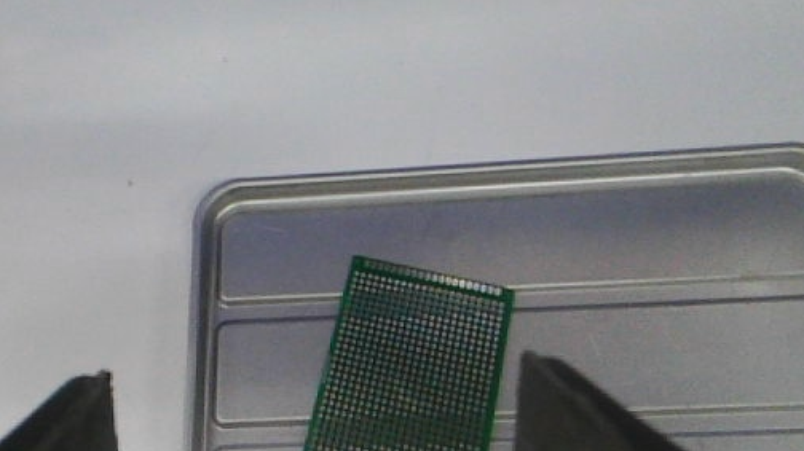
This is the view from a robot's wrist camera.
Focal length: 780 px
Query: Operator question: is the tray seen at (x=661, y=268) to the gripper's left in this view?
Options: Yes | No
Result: No
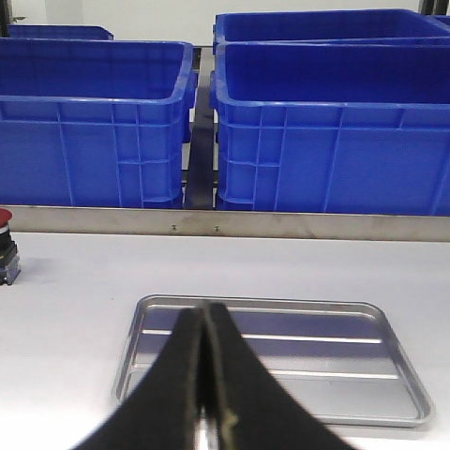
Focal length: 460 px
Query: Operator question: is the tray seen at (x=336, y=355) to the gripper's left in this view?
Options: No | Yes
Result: No
